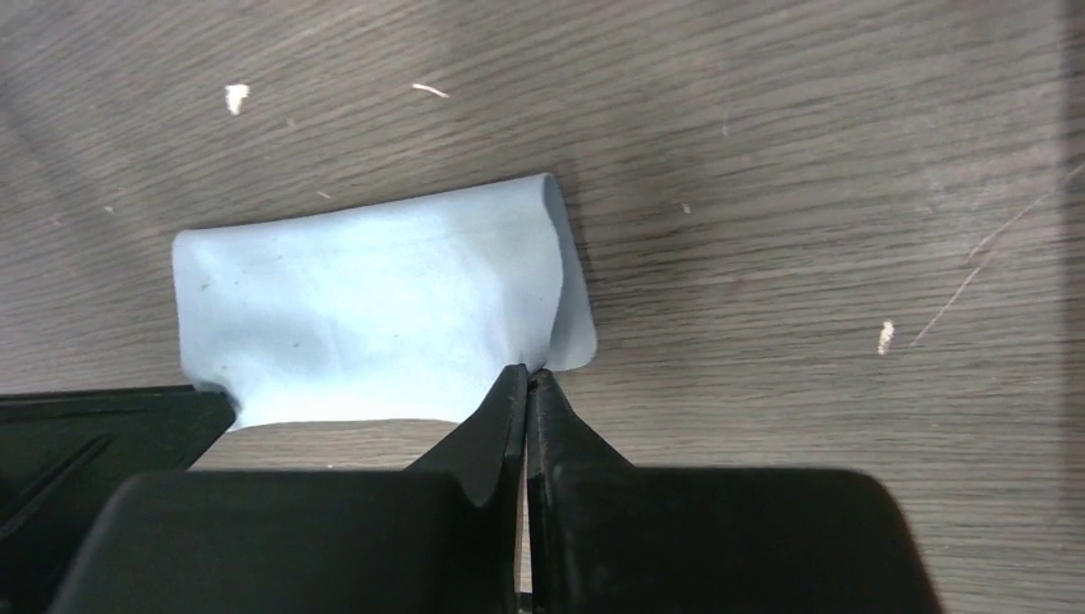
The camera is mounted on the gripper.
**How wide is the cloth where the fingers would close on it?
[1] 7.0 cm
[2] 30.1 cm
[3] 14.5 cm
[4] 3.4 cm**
1

